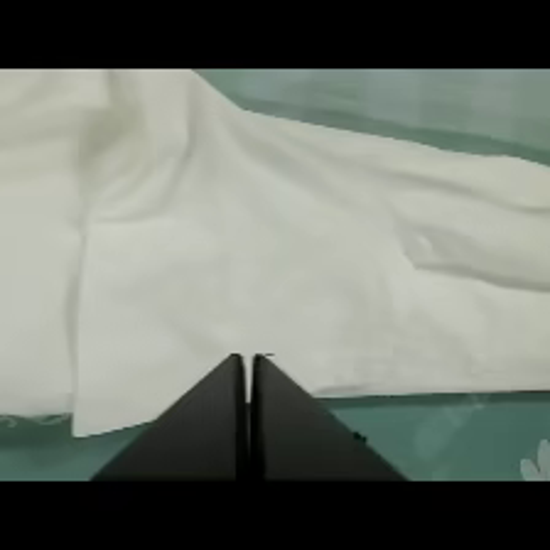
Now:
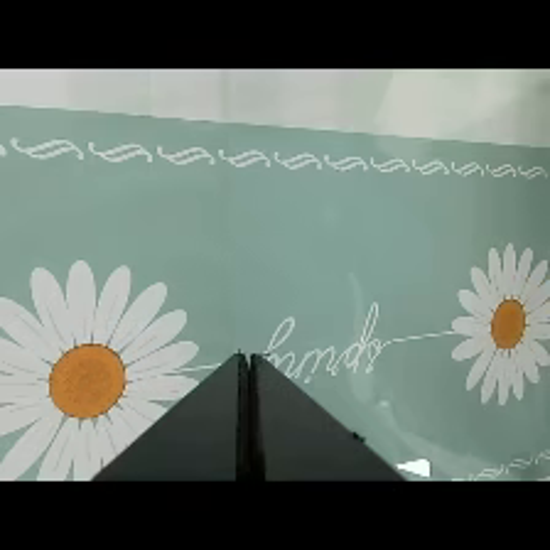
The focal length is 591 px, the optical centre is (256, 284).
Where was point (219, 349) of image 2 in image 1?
out of view
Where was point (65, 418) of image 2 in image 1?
out of view
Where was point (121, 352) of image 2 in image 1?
out of view
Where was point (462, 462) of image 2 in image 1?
out of view
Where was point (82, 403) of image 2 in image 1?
out of view
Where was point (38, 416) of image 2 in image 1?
out of view
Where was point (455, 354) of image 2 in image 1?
out of view
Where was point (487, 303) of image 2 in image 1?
out of view
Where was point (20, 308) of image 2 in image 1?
out of view
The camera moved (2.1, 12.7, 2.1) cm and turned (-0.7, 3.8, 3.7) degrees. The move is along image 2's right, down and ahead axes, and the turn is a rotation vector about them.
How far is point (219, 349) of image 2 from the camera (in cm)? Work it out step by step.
Same point in image 1: out of view, so can't triangulate
Depth by eye: about 32.7 cm
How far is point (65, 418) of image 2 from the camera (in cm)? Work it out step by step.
Same point in image 1: out of view, so can't triangulate
Depth by eye: about 28.9 cm
